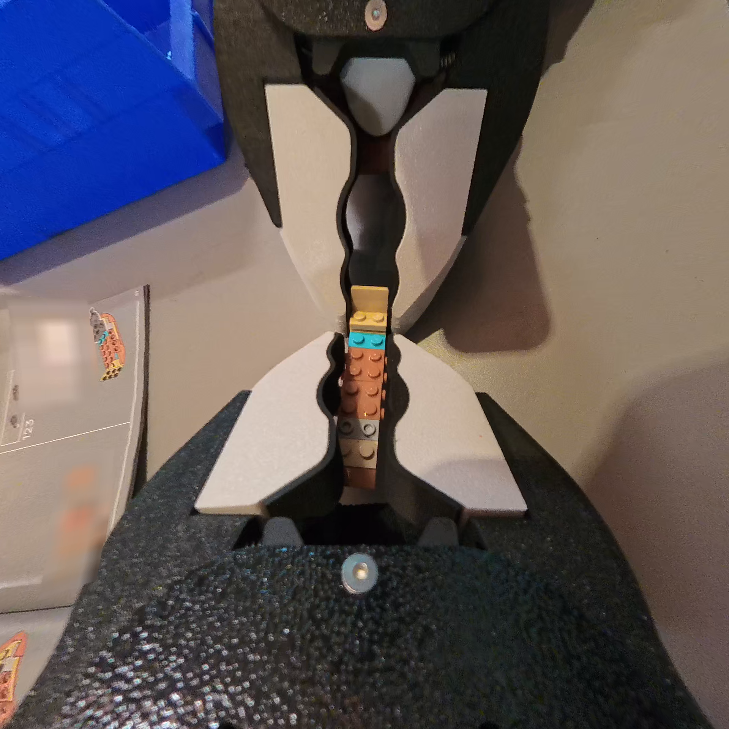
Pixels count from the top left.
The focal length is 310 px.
closest to lens, the point at (490, 472) or the point at (500, 308) = The point at (490, 472)
range the point at (600, 418) to the point at (645, 124) = 14.4 cm
the point at (645, 124) depth (from camera) = 14.7 cm
the point at (593, 299)/the point at (414, 38) farther from lens = The point at (593, 299)
distance from camera to the point at (600, 418) = 12.6 cm
sensor-to-point at (181, 439) distance = 17.6 cm
line length the point at (490, 472) to the point at (181, 439) = 17.2 cm
